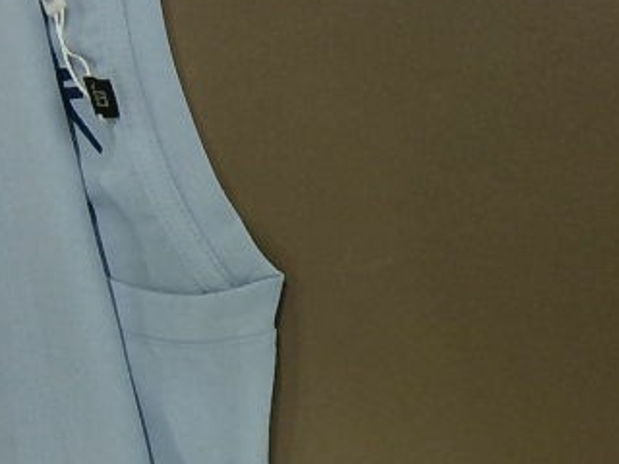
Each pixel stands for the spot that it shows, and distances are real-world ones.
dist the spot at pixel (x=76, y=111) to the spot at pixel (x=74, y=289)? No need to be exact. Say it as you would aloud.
Sixty-four millimetres
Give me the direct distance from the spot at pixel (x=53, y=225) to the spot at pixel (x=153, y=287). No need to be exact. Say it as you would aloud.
Forty-four millimetres
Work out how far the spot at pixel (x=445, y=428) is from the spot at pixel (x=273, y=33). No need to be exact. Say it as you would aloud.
One hundred forty-two millimetres
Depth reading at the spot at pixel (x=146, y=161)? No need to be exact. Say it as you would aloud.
Three hundred eighteen millimetres
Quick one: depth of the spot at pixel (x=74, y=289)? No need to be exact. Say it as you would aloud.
Three hundred twenty-three millimetres
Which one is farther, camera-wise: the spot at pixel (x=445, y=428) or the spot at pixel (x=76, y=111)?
The spot at pixel (x=76, y=111)
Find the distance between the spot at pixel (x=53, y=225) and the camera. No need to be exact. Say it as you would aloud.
Three hundred twenty-seven millimetres
